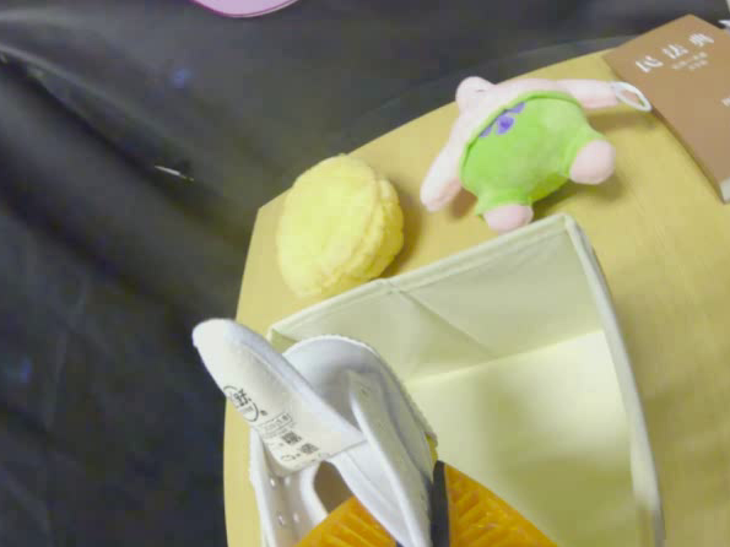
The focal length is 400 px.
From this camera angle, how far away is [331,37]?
573 mm

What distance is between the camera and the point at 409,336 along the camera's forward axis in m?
0.253

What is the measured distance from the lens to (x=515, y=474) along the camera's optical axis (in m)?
0.241

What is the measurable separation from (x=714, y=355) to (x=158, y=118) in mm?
962

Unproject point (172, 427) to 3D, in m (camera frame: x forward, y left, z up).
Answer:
(0.649, 0.379, -0.314)

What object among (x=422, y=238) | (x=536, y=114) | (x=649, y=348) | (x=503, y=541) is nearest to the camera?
(x=503, y=541)

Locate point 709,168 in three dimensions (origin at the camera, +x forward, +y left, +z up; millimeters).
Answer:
(231, -274, 114)

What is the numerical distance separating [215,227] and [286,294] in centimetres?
44.9

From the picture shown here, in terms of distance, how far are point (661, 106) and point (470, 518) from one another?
0.426 m

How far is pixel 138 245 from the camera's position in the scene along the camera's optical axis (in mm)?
760

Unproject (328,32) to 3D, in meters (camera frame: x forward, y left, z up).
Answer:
(0.565, 0.083, 0.471)

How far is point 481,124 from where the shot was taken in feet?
1.024

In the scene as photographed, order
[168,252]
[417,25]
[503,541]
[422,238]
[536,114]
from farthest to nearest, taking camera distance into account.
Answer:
[168,252] > [417,25] > [422,238] > [536,114] > [503,541]

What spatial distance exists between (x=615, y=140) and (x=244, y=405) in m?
0.431

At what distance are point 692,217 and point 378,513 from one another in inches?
13.75

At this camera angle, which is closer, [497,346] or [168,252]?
[497,346]

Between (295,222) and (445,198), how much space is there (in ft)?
0.542

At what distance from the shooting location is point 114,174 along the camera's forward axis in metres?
0.737

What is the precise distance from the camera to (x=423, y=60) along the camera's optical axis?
0.605 m

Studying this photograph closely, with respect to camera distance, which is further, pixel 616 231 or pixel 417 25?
pixel 417 25

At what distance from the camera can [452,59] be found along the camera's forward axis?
1.957ft

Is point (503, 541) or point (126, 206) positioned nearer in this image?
point (503, 541)

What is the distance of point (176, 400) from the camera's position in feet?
2.253
